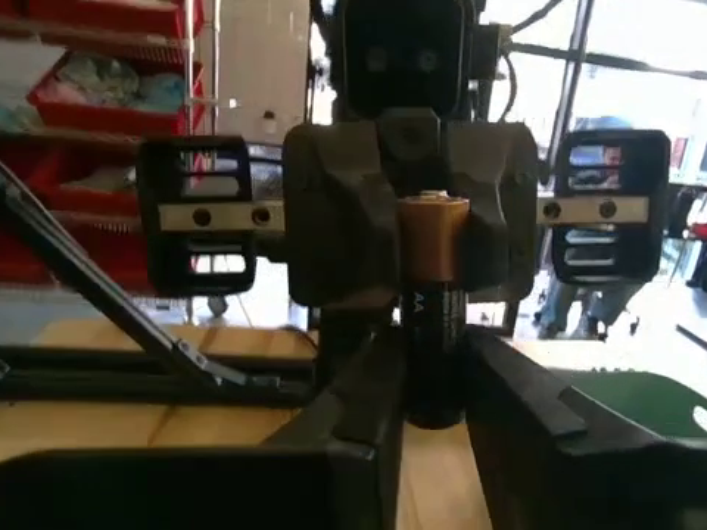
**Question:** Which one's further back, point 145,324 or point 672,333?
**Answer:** point 672,333

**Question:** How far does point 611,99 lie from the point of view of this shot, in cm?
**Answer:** 316 centimetres

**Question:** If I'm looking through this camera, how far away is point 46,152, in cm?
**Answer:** 211 centimetres

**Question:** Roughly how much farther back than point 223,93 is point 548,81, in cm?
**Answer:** 64 centimetres

